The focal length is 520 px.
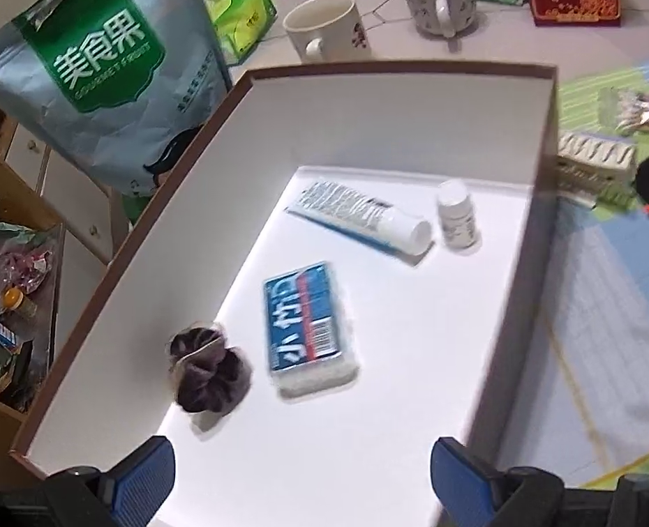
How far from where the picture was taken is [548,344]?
1.038 ft

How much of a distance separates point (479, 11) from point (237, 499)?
0.61m

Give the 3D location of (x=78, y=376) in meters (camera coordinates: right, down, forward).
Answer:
(-0.158, 0.070, 0.302)

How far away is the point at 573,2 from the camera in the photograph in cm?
48.8

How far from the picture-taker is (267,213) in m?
0.46

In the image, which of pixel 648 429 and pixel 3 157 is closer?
pixel 648 429

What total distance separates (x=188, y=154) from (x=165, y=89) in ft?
0.21

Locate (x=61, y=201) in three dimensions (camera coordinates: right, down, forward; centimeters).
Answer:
(-67.9, -17.7, 122.7)

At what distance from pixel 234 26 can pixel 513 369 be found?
1.987 ft

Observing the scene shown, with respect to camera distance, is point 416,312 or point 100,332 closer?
point 100,332

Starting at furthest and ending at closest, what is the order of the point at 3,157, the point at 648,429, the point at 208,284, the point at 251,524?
the point at 3,157 → the point at 208,284 → the point at 251,524 → the point at 648,429

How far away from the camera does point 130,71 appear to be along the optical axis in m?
0.36

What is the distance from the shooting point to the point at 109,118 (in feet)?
1.24

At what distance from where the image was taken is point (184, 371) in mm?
329

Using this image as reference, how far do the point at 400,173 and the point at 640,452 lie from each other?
295 mm

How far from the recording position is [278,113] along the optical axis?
1.441ft

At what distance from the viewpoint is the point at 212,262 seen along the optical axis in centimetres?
40.7

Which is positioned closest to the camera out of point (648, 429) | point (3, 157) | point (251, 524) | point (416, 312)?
point (648, 429)

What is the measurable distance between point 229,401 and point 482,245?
21.8 centimetres

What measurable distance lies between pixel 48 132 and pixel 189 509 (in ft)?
1.03

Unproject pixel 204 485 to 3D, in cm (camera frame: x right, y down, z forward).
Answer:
(-8.4, 15.5, 33.5)

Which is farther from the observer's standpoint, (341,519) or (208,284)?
(208,284)

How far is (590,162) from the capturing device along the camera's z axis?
1.115 feet
